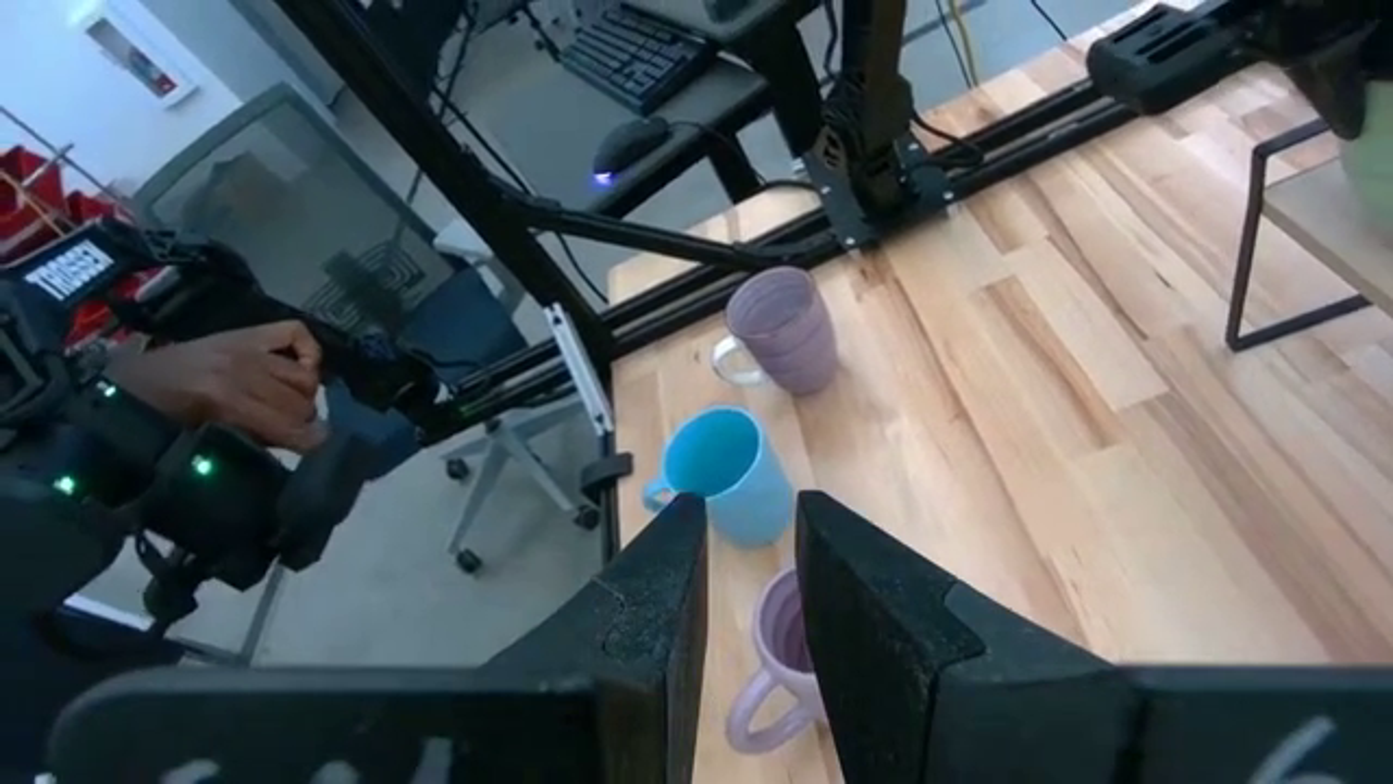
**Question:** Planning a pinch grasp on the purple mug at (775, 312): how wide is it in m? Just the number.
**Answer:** 0.092

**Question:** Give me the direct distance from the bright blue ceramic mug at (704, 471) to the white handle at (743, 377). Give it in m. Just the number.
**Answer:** 0.117

